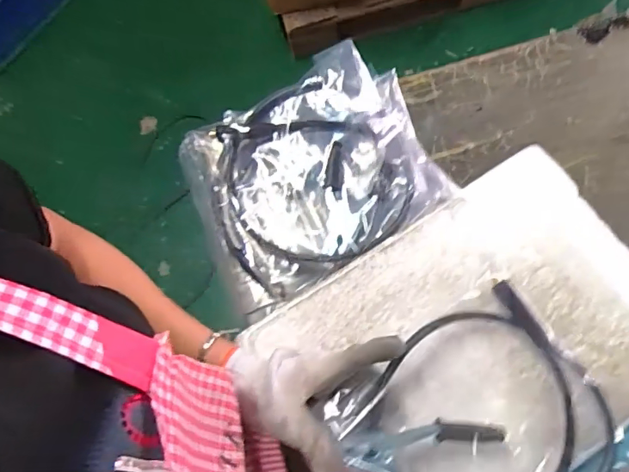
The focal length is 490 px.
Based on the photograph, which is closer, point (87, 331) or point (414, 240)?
point (87, 331)

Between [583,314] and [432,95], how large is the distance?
34.3 cm

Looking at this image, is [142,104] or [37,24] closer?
[142,104]

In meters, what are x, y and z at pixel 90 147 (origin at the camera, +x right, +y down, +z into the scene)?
(-0.693, -0.275, 1.585)

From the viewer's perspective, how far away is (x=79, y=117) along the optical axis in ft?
5.36

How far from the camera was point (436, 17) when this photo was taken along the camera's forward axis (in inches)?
60.58

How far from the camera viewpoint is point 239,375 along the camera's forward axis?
0.43 metres

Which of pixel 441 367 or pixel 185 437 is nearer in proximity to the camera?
pixel 185 437

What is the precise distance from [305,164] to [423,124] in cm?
16.9

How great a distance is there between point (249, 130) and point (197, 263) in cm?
94.2

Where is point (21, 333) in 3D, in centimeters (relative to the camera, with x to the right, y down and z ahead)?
(-13.0, 4.3, 22.8)

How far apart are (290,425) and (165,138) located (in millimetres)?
1317

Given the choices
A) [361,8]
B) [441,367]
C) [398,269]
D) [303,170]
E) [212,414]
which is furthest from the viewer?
[361,8]

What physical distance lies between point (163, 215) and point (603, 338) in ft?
4.22

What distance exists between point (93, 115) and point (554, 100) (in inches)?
57.25

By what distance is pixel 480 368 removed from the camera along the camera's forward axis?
1.533ft

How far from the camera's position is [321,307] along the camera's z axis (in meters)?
0.52

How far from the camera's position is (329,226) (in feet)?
1.97

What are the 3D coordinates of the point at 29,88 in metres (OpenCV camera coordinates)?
(-0.954, -0.498, 1.731)

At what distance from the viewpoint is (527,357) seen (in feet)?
1.55

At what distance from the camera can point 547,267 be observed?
49.6 centimetres

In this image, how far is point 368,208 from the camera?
56.3 centimetres

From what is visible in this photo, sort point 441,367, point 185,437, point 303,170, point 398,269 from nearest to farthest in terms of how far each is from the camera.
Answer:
1. point 185,437
2. point 441,367
3. point 398,269
4. point 303,170
